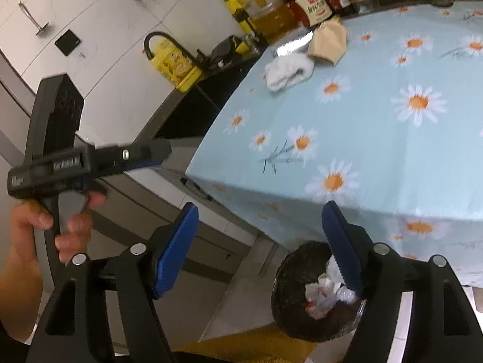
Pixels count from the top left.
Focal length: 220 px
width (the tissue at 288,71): 5.5 cm
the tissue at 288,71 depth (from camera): 33.2 cm
